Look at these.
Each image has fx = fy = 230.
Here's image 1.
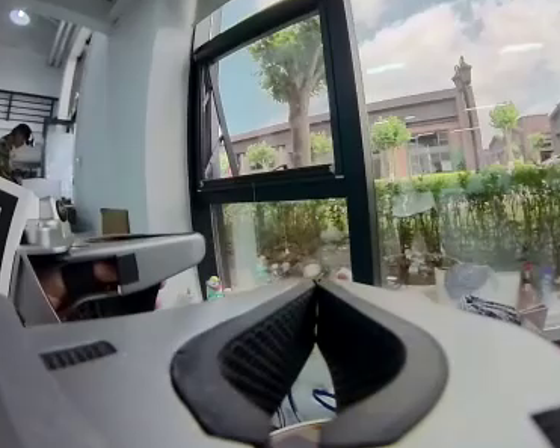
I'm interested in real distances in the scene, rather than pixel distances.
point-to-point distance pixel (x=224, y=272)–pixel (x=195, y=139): 80 cm
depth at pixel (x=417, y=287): 80 cm
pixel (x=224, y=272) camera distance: 143 cm
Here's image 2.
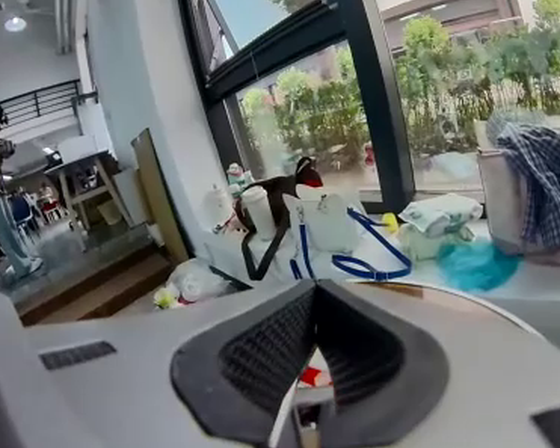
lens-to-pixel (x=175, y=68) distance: 95 cm
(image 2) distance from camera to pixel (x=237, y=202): 92 cm
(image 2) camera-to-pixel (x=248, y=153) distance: 131 cm
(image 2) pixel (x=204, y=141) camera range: 114 cm
